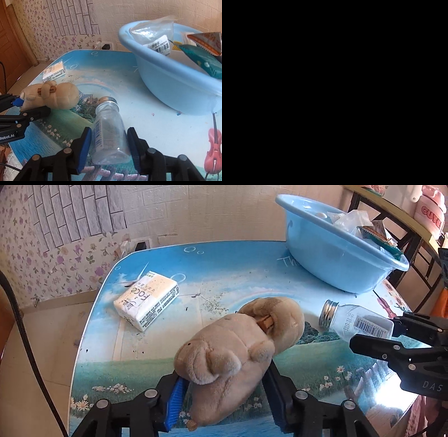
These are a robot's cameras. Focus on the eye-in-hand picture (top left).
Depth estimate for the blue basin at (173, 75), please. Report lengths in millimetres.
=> 76 millimetres
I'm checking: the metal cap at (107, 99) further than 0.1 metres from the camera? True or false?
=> true
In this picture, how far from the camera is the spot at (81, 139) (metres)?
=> 0.088 metres
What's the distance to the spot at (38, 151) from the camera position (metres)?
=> 0.124 metres
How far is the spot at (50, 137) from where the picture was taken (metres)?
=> 0.142 metres
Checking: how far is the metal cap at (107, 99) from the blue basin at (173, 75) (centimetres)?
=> 9.4 centimetres
